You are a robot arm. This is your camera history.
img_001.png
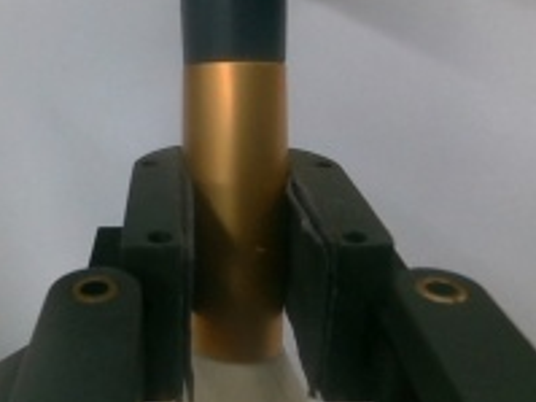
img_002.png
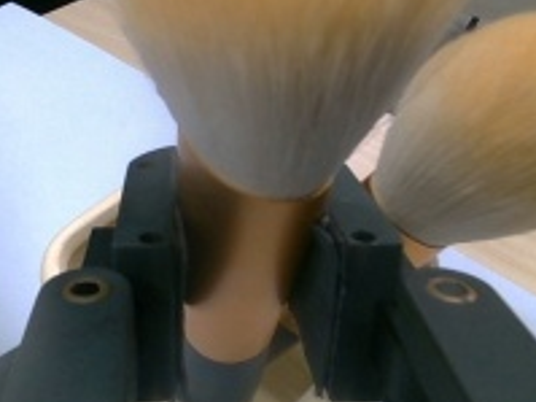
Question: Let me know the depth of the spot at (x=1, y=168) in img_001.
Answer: 200 millimeters

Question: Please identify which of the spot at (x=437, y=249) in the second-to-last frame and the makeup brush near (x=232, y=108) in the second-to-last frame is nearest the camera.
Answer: the makeup brush near (x=232, y=108) in the second-to-last frame

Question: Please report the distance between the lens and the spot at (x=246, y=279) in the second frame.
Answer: 88 millimeters

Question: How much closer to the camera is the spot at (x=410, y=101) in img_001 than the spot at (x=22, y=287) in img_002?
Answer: 51 millimeters

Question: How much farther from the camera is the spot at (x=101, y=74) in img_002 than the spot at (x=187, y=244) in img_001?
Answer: 338 millimeters

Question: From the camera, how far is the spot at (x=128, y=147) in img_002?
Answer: 347 millimeters

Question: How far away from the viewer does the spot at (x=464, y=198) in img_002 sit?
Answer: 113 millimeters

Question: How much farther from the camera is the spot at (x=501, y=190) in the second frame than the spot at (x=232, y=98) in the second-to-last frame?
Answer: 35 millimeters

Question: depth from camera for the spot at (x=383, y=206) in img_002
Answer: 116 millimeters

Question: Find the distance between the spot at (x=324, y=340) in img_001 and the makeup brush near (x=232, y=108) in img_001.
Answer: 30 millimeters

